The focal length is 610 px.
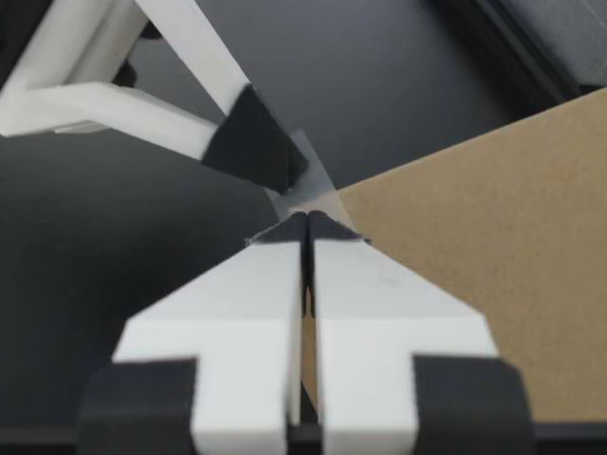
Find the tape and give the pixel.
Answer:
[312, 188]

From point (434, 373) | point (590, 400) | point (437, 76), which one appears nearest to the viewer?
point (434, 373)

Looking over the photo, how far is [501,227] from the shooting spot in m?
0.170

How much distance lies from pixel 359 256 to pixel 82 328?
0.709 feet

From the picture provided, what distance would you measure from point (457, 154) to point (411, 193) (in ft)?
0.060

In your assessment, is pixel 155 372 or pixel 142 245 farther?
pixel 142 245

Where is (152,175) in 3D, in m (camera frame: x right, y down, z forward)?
(-0.078, -0.032, 0.318)

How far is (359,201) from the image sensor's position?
0.569 ft

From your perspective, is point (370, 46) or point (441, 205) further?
point (370, 46)

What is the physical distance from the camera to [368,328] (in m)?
0.066

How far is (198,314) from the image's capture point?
0.071 m

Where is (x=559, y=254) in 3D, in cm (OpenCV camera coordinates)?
(7.2, 0.5, 16.7)

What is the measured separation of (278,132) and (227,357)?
0.362ft

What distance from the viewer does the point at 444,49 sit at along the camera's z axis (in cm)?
36.5

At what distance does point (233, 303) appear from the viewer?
0.074 m

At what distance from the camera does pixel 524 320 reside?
0.163 metres

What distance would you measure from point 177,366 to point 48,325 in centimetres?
23.9

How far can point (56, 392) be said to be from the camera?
26.3 centimetres
